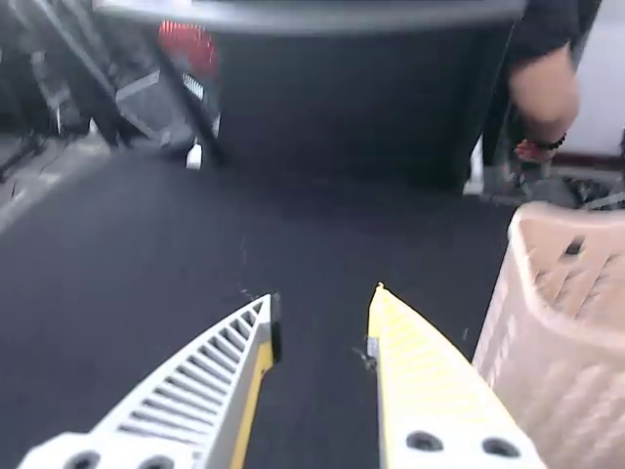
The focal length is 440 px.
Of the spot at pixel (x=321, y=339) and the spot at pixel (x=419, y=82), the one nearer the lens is the spot at pixel (x=321, y=339).
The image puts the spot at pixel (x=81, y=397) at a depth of 0.336 m.
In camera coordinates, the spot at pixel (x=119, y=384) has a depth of 0.343 m.
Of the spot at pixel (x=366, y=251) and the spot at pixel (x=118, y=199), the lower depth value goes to the spot at pixel (x=366, y=251).
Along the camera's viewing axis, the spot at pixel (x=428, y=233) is 0.440 m out.
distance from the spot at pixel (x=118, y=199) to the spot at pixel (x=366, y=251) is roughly 0.292 m
